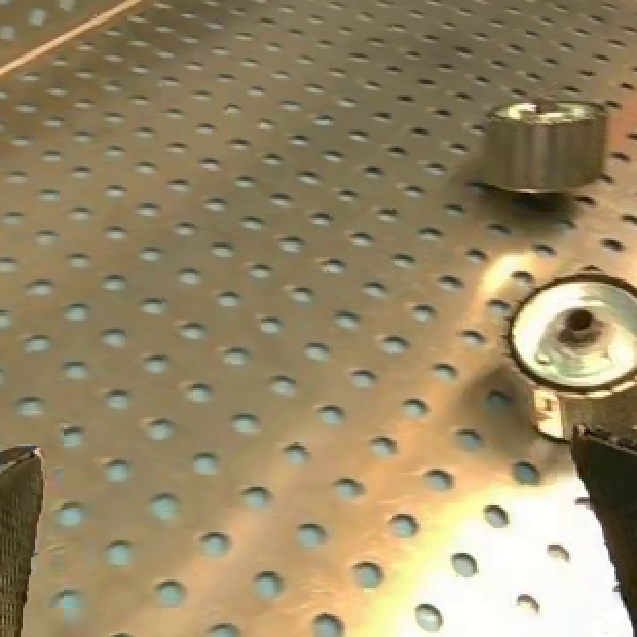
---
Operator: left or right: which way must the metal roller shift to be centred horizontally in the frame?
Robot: Left
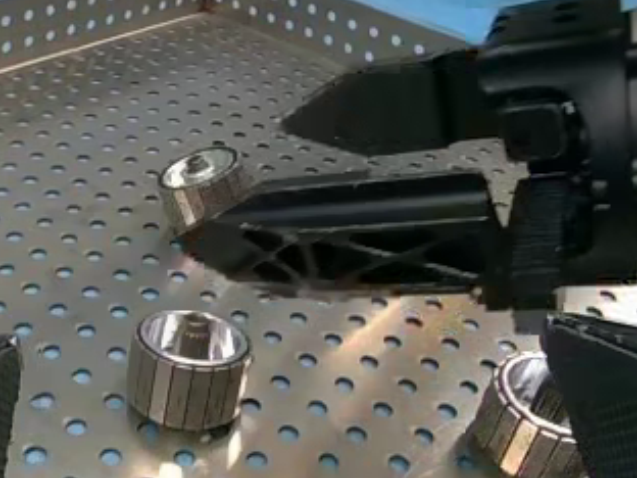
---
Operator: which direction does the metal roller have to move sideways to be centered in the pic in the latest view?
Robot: Right
